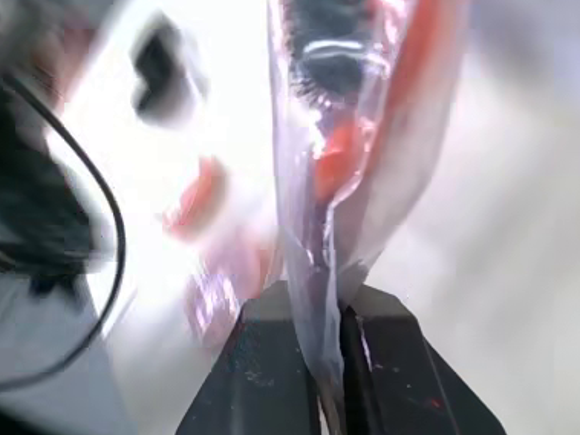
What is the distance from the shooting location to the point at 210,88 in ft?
1.470

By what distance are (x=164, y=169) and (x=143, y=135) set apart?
0.250 feet

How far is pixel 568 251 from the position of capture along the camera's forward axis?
0.183 metres

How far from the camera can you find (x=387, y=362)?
6.7cm

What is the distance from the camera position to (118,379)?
1.142ft

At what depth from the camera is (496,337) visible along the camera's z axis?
185 mm

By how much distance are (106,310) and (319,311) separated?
0.359m

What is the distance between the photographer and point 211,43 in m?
0.484

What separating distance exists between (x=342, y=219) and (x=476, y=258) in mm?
144

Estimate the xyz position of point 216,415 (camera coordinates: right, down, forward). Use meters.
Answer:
(-0.008, 0.021, 0.061)

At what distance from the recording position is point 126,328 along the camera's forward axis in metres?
0.369

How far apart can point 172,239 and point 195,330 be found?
86 millimetres

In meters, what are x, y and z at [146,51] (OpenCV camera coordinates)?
(-0.136, -0.157, 0.571)

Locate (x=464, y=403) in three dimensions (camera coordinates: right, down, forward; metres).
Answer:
(0.019, 0.020, 0.065)

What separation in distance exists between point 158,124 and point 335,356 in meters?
0.440

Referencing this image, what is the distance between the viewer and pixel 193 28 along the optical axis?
530mm

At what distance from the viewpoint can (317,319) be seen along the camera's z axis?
70mm
